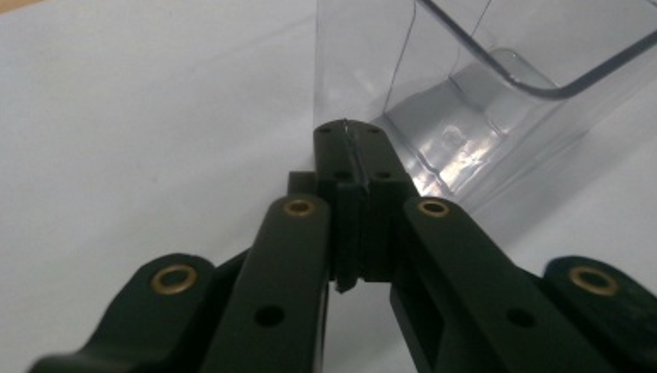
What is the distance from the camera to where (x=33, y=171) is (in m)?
0.149

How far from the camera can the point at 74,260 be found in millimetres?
135

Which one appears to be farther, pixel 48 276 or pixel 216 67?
pixel 216 67

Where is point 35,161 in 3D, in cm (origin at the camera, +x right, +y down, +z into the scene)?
(-12.3, -1.0, 15.1)

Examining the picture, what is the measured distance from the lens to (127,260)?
0.448 feet

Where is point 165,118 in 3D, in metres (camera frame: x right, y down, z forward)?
(-0.073, -0.030, 0.165)

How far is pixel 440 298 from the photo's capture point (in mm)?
65

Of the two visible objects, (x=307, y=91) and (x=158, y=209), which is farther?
(x=307, y=91)

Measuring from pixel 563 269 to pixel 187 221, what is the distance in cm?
12.5

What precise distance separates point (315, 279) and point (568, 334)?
0.037 meters

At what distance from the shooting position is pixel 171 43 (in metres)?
0.185

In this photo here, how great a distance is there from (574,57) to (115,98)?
9.09 inches

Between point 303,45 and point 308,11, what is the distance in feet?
0.083

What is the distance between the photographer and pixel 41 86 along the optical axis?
168 millimetres

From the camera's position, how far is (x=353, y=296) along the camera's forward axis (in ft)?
0.448

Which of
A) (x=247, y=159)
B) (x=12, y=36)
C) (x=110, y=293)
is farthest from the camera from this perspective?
(x=12, y=36)

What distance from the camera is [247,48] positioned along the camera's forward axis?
7.35 inches
